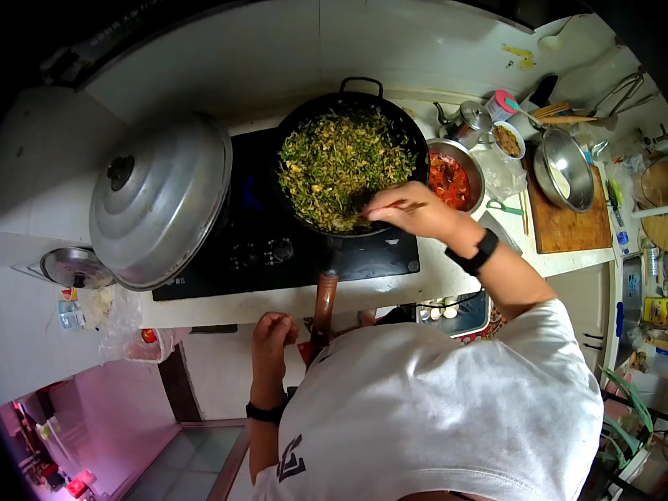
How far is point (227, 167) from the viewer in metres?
0.41

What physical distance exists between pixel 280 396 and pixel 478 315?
25.22 inches

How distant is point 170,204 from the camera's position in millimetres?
335

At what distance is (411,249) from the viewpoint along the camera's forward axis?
2.033 feet

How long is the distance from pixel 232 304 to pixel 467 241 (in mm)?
552

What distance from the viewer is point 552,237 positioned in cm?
60.2

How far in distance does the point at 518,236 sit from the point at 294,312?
67.5cm

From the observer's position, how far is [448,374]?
7.91 inches

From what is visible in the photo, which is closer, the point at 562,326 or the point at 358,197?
the point at 562,326

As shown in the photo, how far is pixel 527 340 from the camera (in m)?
0.22

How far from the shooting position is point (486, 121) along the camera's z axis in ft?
1.64

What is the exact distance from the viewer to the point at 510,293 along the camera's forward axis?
11.83 inches

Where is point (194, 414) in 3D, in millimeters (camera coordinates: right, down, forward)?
(-970, 1062, 1276)

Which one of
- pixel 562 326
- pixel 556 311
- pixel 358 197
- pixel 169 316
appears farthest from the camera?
pixel 169 316

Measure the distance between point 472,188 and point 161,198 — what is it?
701mm

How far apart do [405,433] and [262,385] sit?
27.7 cm

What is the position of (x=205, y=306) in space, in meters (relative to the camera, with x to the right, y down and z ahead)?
(-0.347, 0.142, 0.614)

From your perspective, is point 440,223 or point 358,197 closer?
point 440,223

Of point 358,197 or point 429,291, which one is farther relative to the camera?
point 429,291

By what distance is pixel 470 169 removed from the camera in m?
0.60

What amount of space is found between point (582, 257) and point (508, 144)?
528 millimetres

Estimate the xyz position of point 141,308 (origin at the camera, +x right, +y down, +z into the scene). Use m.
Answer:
(-0.582, 0.158, 0.592)

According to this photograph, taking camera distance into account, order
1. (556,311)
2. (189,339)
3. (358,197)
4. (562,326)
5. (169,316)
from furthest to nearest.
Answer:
(189,339)
(169,316)
(358,197)
(556,311)
(562,326)
